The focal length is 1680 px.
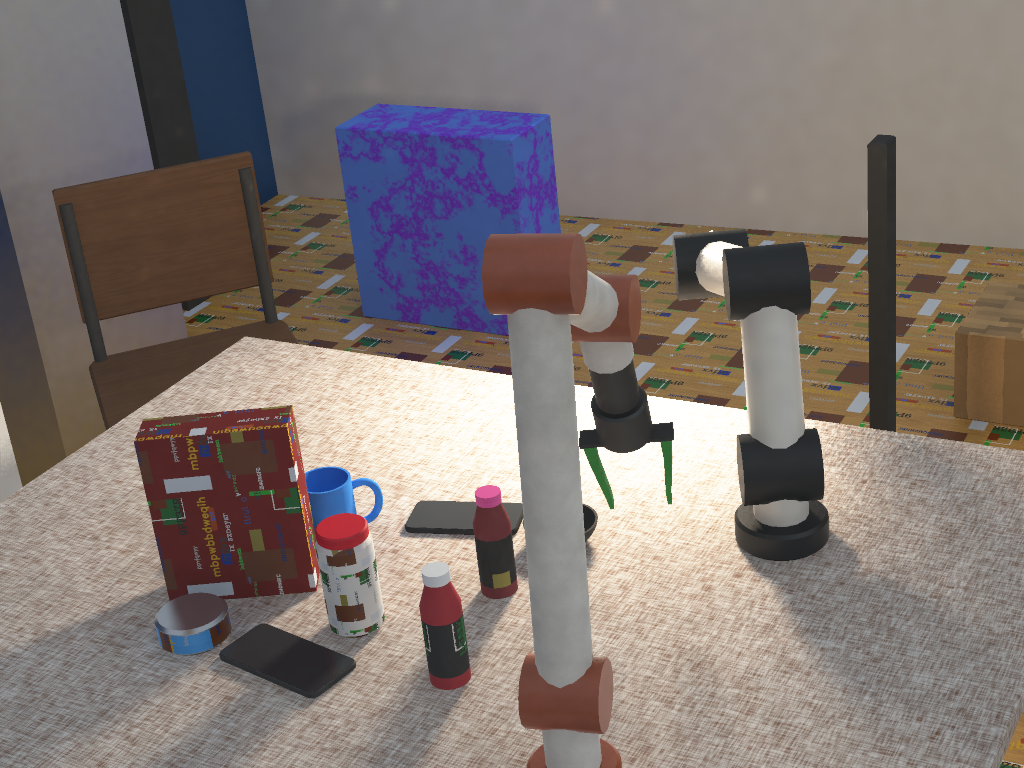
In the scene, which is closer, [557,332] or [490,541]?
[557,332]

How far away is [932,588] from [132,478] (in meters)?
1.093

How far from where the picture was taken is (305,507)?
6.511 feet

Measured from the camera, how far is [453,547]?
2.068 meters

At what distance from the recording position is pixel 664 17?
5016 mm

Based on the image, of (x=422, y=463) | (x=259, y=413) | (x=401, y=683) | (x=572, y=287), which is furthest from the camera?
(x=422, y=463)

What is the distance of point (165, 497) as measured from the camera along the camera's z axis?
76.74 inches

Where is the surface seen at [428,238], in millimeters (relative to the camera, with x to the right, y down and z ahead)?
(-231, -403, 4640)

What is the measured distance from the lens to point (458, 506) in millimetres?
2141

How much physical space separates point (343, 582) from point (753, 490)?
482 mm

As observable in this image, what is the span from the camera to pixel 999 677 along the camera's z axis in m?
1.728

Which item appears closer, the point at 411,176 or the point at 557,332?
the point at 557,332

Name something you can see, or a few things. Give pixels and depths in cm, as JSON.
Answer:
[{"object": "box", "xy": [229, 503], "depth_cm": 195.3}, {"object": "jar", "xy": [349, 575], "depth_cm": 186.9}]

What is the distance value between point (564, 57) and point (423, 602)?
3.678 metres

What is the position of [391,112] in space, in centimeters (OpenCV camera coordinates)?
(-33.8, -76.2, 469.9)

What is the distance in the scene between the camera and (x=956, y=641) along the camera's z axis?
1.791 metres

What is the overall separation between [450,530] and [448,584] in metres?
0.328

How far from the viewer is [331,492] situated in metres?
2.034
